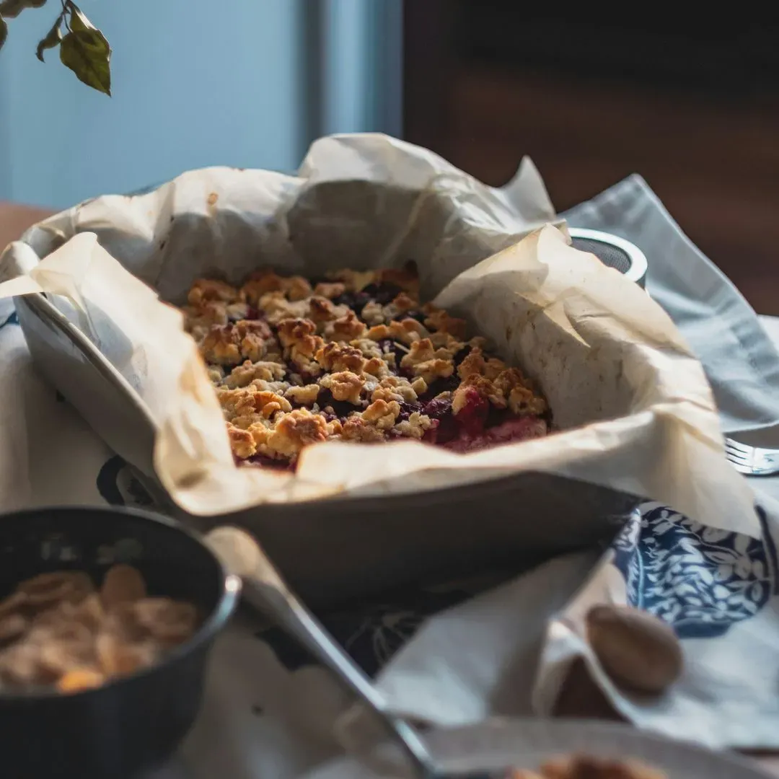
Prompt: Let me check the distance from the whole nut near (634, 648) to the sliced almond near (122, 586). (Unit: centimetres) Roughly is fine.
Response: 20 cm

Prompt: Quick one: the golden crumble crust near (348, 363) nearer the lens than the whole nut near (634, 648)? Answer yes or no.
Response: no

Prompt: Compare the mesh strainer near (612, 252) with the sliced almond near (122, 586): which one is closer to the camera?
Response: the sliced almond

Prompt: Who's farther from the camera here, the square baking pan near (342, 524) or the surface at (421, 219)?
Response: the surface at (421, 219)

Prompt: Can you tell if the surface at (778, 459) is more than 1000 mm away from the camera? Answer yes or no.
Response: no

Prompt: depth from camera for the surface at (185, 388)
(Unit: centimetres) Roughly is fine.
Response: 67 cm

